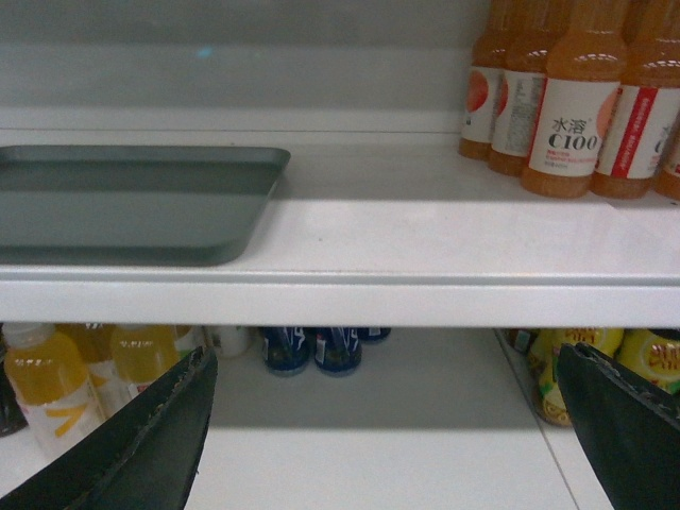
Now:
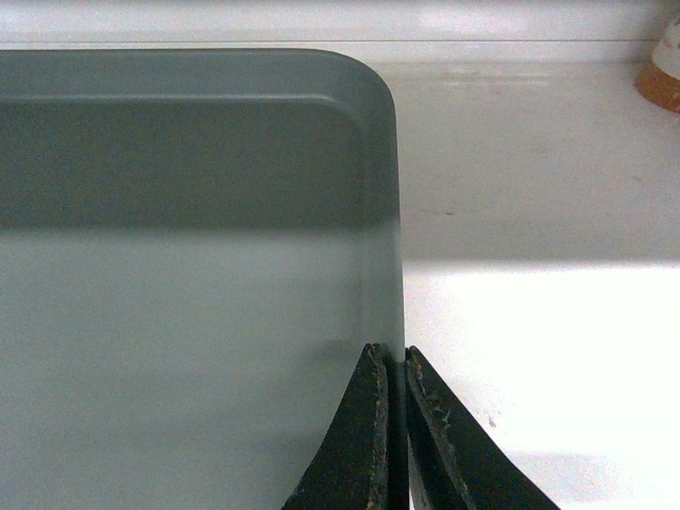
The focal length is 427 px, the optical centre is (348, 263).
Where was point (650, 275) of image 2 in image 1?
[435, 204]
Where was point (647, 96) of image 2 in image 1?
[463, 154]
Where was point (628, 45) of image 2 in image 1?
[455, 136]
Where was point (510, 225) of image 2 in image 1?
[359, 189]
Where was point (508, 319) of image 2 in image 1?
[344, 214]
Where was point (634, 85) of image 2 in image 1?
[457, 151]
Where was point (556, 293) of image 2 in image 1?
[376, 208]
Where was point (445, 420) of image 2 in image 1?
on the gripper
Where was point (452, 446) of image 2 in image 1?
on the gripper
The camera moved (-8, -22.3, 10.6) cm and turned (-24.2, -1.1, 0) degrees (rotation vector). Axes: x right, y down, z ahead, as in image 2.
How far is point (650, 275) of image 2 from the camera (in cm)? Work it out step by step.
In image 1: (435, 204)
Lens distortion: small
With the camera's turn undone = (435, 204) rotated by (24.2, 1.1, 0) degrees = (459, -5)
Disparity in y = -5 - 275 = -280 px
Pixels from centre = -5 - 263 = -268 px
Depth = (focal length * move down - pixels from centre * move ahead) / disparity = (427 * (-22.3) - (-268) * 10.6) / (-280) = (-9522.1 - (-2840.8)) / (-280) = -6681.3 / (-280) = 23.9 cm
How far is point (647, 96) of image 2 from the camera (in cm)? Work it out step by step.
In image 1: (463, 154)
Lens distortion: small
With the camera's turn undone = (463, 154) rotated by (24.2, 1.1, 0) degrees = (501, -79)
Disparity in y = -79 - 96 = -175 px
Pixels from centre = -79 - 263 = -342 px
Depth = (focal length * move down - pixels from centre * move ahead) / disparity = (427 * (-22.3) - (-342) * 10.6) / (-175) = (-9522.1 - (-3625.2)) / (-175) = -5896.9 / (-175) = 33.7 cm
